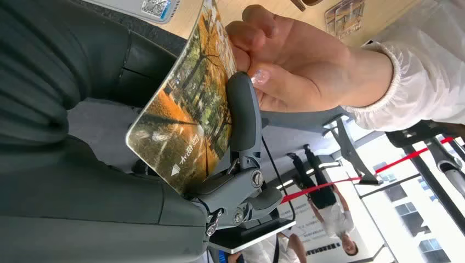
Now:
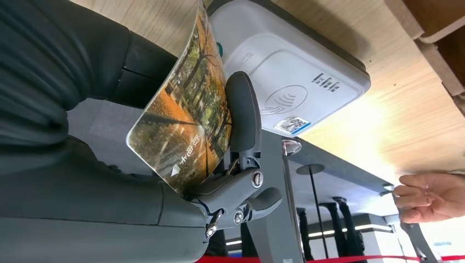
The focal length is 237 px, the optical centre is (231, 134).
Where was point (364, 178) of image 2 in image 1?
[306, 122]
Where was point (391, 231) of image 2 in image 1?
[339, 165]
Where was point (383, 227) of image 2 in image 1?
[332, 163]
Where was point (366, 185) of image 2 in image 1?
[309, 129]
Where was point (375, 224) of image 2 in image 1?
[325, 163]
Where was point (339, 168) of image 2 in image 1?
[282, 118]
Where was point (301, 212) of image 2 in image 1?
hidden
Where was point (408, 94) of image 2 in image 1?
out of view
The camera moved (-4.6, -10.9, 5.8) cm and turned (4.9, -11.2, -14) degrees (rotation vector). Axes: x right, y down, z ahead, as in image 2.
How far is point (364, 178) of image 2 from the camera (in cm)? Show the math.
In image 1: (306, 122)
Lens distortion: small
Corrected for the turn = (306, 122) rotated by (-4.9, 11.2, 14) degrees = (359, 168)
Disparity in y = 168 - 178 = -10 px
Pixels from centre = 168 - 134 = 34 px
Depth = (focal length · move down - pixels from centre · move ahead) / disparity = (237 · (-10.9) - 34 · 5.8) / (-10) = (-2583.3 - 197.2) / (-10) = -2780.5 / (-10) = 278.1 cm
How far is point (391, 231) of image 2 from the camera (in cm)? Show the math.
In image 1: (339, 165)
Lens distortion: small
Corrected for the turn = (339, 165) rotated by (-4.9, 11.2, 14) degrees = (388, 226)
Disparity in y = 226 - 231 = -5 px, too small to triangulate
Depth ≈ 508.1 cm
